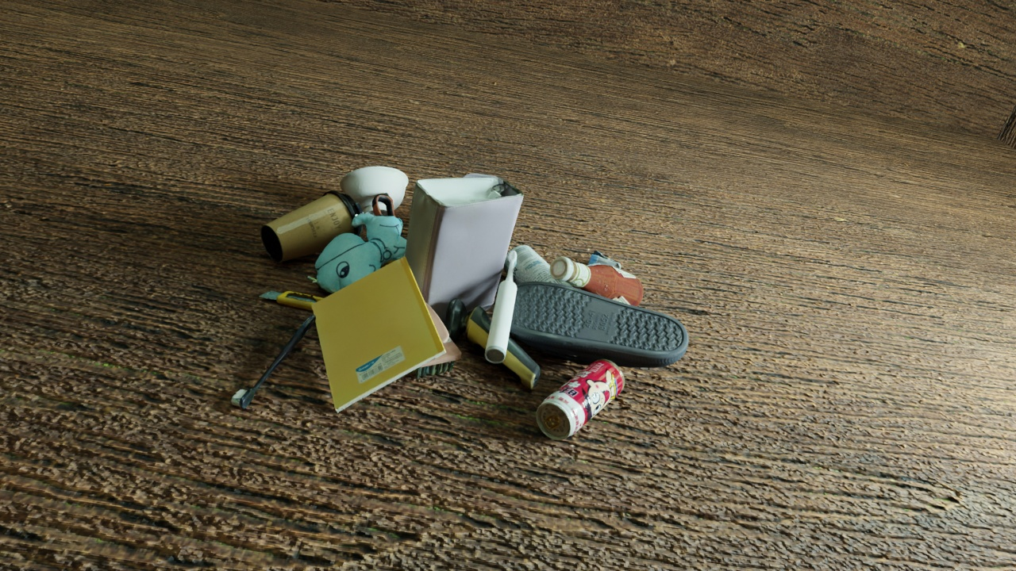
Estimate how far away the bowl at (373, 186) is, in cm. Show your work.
Edge pixels: (340, 183), (408, 183)
Real size parallel to the image plane ≈ 11.7 cm
Apparent size = 408 - 340 = 68 px
Focal length ≈ 730 px
Depth = focal length × real size / apparent size = 730 × 11.7 / 68 = 125.6 cm
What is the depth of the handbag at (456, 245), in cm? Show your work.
Edge pixels: (470, 174), (470, 310)
Real size parallel to the image plane ≈ 19.2 cm
Apparent size = 310 - 174 = 136 px
Depth = focal length × real size / apparent size = 730 × 19.2 / 136 = 103.1 cm
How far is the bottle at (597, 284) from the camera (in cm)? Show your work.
Edge pixels: (550, 263), (643, 294)
Real size parallel to the image plane ≈ 14.6 cm
Apparent size = √((643 - 550)² + (294 - 263)²) = 98 px
Depth = focal length × real size / apparent size = 730 × 14.6 / 98 = 108.8 cm
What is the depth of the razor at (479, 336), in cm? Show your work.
Edge pixels: (447, 309), (540, 371)
Real size parallel to the image plane ≈ 15.0 cm
Apparent size = √((540 - 447)² + (371 - 309)²) = 112 px
Depth = focal length × real size / apparent size = 730 × 15.0 / 112 = 97.8 cm
